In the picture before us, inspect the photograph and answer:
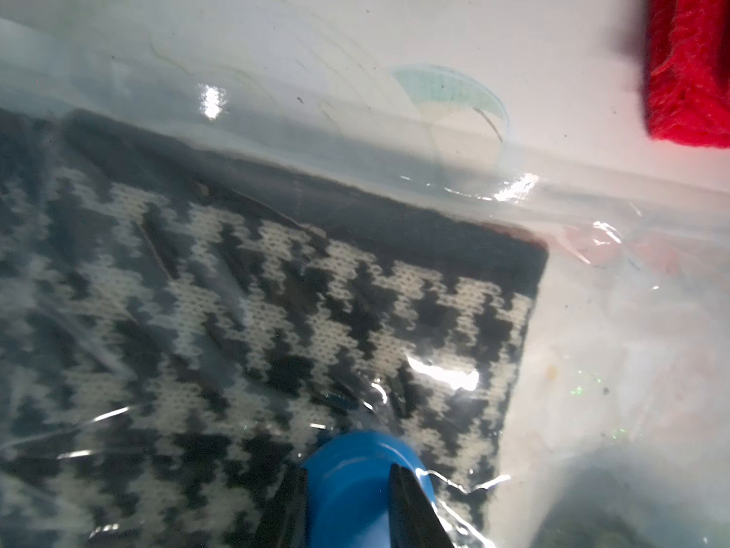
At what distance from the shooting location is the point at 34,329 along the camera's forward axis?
0.317 feet

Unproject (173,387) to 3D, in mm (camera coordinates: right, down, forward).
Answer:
(-66, 37, 107)

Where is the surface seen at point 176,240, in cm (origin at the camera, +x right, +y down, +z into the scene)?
(-6.5, -1.1, 10.9)

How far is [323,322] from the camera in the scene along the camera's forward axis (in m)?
0.12

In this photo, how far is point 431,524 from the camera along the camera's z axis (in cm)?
6.7

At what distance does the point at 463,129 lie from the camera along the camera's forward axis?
144mm

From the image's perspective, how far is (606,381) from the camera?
0.16 meters

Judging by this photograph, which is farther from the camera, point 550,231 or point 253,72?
point 550,231

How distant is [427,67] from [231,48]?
0.255 ft

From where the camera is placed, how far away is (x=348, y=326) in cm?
12.0

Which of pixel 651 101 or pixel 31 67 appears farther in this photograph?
pixel 651 101

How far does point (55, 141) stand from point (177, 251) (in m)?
0.05

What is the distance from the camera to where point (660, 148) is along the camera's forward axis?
17.1 cm

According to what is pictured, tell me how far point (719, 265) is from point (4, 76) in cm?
31.5

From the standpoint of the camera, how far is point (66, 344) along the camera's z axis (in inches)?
3.87

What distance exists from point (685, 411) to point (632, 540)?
66 millimetres

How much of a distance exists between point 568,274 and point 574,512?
104mm

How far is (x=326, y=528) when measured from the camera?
3.31 inches

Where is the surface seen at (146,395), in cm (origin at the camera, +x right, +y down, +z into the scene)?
(-7.4, 3.9, 10.5)

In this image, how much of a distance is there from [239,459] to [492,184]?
14.4cm
